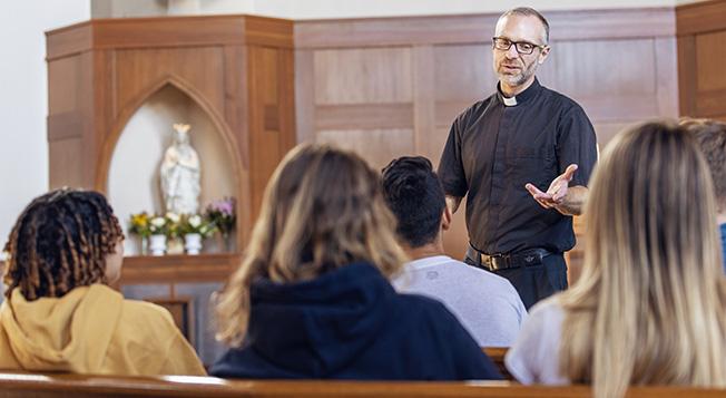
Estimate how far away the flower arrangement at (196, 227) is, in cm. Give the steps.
Opposite edges: (179, 225), (215, 229)
Actual size ≈ 24.9 cm
Size in the image = √((215 − 179)² + (229 − 225)²) = 36 px
Focal length ≈ 1260 px
Distance from the camera = focal length × actual size / size in the image = 1260 × 24.9 / 36 = 871.5 cm
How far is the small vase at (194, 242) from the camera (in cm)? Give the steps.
Opposite edges: (193, 233), (193, 255)
Actual size ≈ 14.7 cm
Size in the image = 255 − 233 = 22 px
Distance from the camera = focal length × actual size / size in the image = 1260 × 14.7 / 22 = 841.9 cm
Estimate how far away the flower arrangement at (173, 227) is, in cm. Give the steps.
Opposite edges: (173, 212), (171, 238)
Actual size ≈ 17.6 cm
Size in the image = √((173 − 171)² + (238 − 212)²) = 26 px
Distance from the camera = focal length × actual size / size in the image = 1260 × 17.6 / 26 = 852.9 cm
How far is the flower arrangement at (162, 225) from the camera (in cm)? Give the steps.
Opposite edges: (149, 224), (175, 224)
Actual size ≈ 16.9 cm
Size in the image = 175 − 149 = 26 px
Distance from the camera = focal length × actual size / size in the image = 1260 × 16.9 / 26 = 819.0 cm
